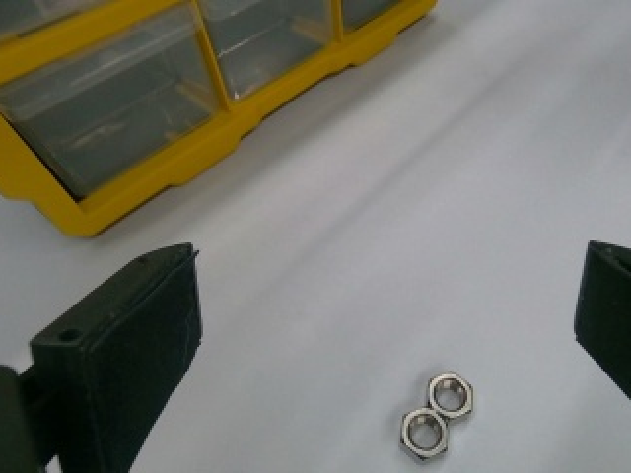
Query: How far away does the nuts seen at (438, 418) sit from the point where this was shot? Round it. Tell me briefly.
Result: About 0.19 metres.
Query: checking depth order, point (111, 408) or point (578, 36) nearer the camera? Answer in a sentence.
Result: It looks like point (111, 408) is nearer.
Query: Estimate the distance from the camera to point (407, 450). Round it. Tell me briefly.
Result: Looks like 0.19 metres.
